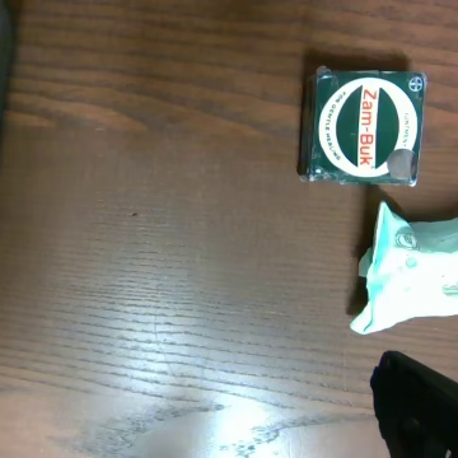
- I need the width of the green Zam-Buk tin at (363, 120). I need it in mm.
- Around 64 mm
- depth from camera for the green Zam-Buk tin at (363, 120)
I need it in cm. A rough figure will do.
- Around 23 cm
